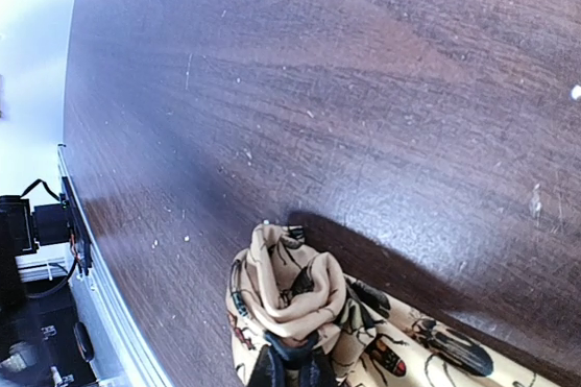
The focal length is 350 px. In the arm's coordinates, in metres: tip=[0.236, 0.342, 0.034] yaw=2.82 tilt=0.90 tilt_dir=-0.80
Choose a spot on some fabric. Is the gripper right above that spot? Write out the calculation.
Fabric: at (404, 366)
Going straight down, the gripper lands at: (345, 331)
Offset right in the image ≈ 0.028 m
Offset up in the image ≈ 0.003 m
Image right, in the arm's axes = (cos(yaw), sin(yaw)) = (cos(2.82), sin(2.82)) = (-0.949, 0.316)
Image up, in the arm's axes = (-sin(yaw), cos(yaw)) = (-0.316, -0.949)
Move = offset right × image right + offset up × image up = 0.028 × (-0.949, 0.316) + 0.003 × (-0.316, -0.949) = (-0.028, 0.006) m
Goal = tip + move = (0.236, 0.342) + (-0.028, 0.006) = (0.208, 0.348) m
Distance to move = √((-0.028)² + 0.006²) = 0.029 m
Lined up (within 0.02 m)? 0.029 ≥ 0.02, so no
